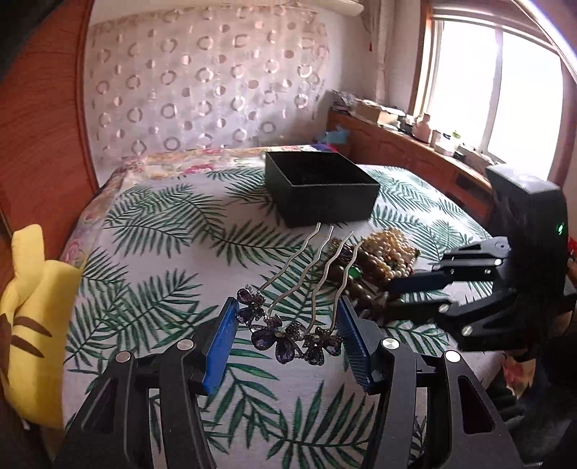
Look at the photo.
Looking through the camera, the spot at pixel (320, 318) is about 184 mm away.
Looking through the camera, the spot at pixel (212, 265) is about 217 mm away.
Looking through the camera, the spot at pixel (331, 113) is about 2042 mm away.
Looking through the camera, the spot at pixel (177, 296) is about 184 mm away.
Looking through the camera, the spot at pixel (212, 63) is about 1374 mm away.
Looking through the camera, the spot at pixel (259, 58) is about 1478 mm away.
